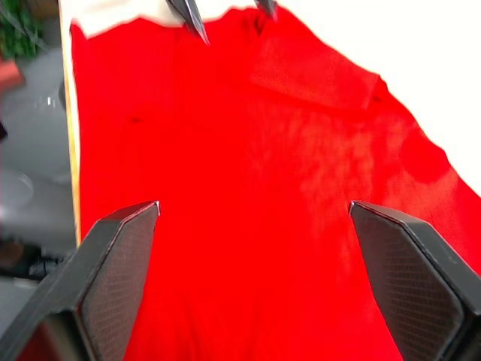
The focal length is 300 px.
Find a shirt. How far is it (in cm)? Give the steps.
Location: (264, 172)
Endpoints: (80, 184), (466, 184)
Span in pixels = 466 - 80 = 386 px
True span ≈ 29.0 cm
Depth = focal length × true span / span in pixels = 300 × 29.0 / 386 = 22.5 cm
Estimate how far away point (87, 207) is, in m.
0.206
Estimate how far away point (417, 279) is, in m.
0.066
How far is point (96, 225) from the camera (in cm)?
7.3
